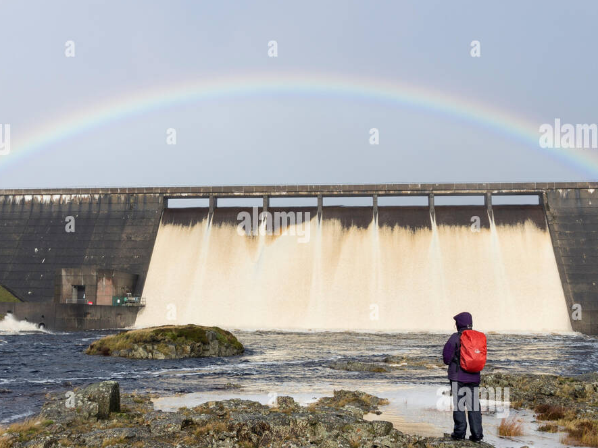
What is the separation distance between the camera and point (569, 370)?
90.5 feet

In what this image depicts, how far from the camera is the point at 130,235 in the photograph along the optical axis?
235 feet

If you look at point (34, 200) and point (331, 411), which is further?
point (34, 200)

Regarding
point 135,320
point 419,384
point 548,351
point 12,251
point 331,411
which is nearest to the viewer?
point 331,411

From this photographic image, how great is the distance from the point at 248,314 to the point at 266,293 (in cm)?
326

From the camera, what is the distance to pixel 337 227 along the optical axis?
234ft

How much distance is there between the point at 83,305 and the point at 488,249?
41.8 meters

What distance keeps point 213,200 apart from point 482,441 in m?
64.5

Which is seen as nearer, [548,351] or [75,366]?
[75,366]

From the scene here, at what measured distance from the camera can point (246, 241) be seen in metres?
70.7

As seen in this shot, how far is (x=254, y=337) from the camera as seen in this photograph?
165 ft

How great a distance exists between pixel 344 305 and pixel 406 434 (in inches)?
2036

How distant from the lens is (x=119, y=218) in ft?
242

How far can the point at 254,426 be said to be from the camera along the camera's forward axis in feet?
41.9

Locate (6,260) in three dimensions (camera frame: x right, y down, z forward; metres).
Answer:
(-34.37, 4.31, 71.46)

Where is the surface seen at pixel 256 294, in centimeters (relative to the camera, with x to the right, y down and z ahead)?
(-454, 753, 6563)

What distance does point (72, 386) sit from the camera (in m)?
21.6

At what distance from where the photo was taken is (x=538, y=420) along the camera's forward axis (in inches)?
583

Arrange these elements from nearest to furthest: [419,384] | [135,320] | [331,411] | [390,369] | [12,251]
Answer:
[331,411] → [419,384] → [390,369] → [135,320] → [12,251]

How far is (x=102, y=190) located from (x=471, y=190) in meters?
43.6

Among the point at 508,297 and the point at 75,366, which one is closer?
the point at 75,366

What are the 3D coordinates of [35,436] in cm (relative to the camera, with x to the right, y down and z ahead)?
(-545, 441, 1242)

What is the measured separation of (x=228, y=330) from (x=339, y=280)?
13484mm
